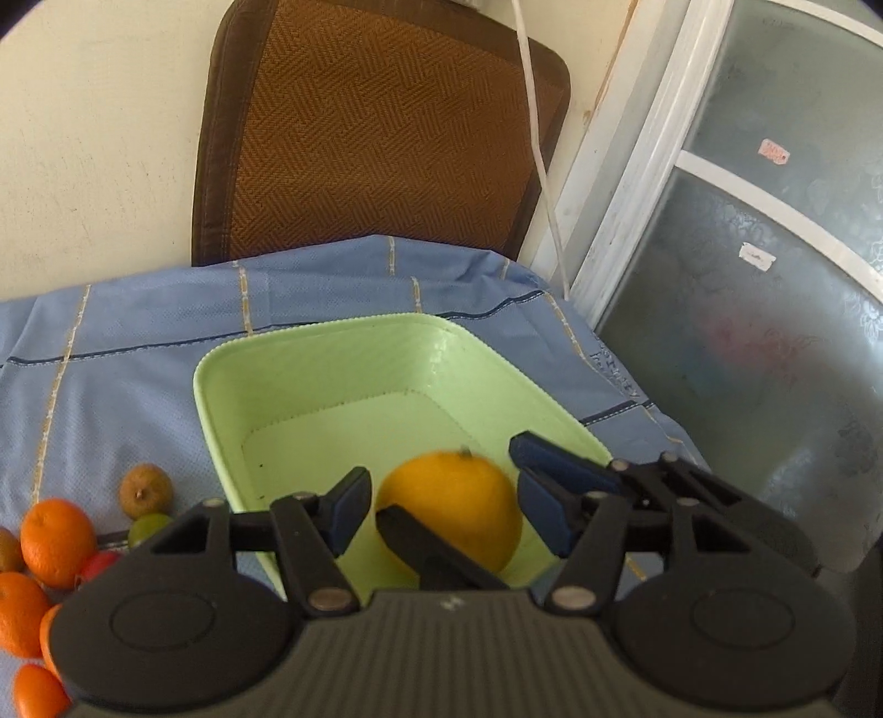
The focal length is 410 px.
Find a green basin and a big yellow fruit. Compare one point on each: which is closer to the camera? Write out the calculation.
Green basin: pixel (309, 359), depth ≈ 22.4 cm
Big yellow fruit: pixel (457, 497), depth ≈ 15.0 cm
Compare the depths: 15.0 < 22.4
Closer to the camera: big yellow fruit
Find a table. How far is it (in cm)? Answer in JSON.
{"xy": [138, 387], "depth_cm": 20.5}
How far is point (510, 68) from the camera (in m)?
0.319
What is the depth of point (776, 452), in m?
0.332
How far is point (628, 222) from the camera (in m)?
0.427
